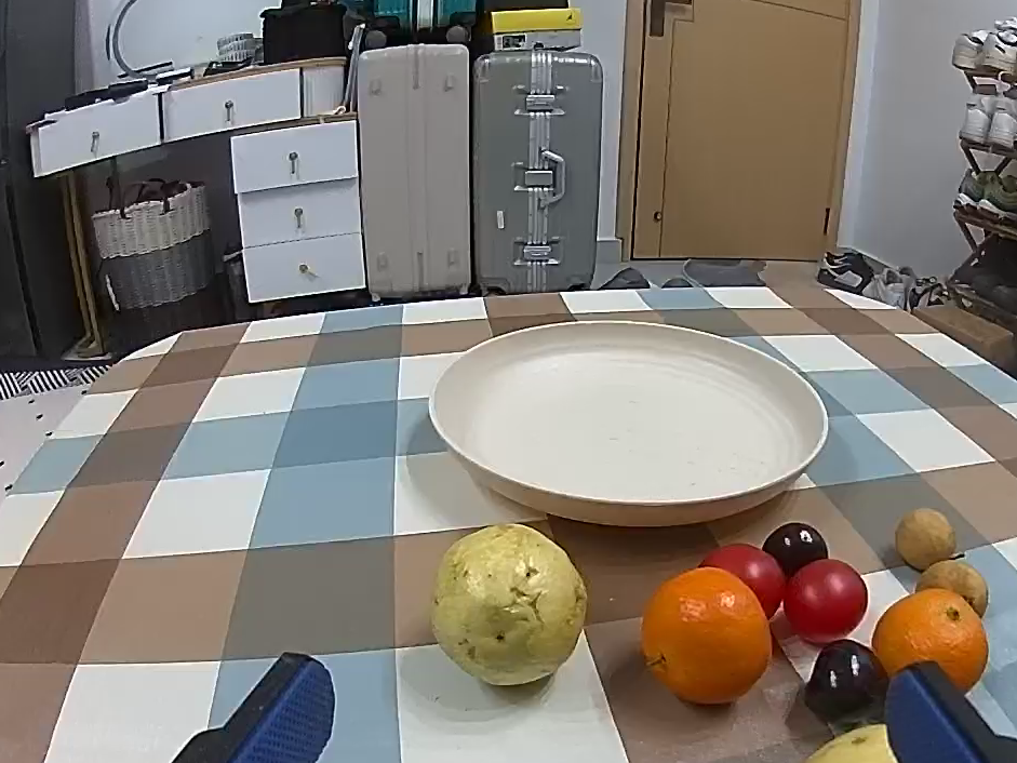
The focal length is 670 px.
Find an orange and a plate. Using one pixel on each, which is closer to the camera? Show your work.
Orange: pixel (708, 631), depth ≈ 18.1 cm
Plate: pixel (587, 422), depth ≈ 34.7 cm
Comparison: 18.1 < 34.7
Closer: orange
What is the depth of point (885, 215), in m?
2.24
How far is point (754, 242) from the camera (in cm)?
245.7
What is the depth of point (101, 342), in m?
1.54
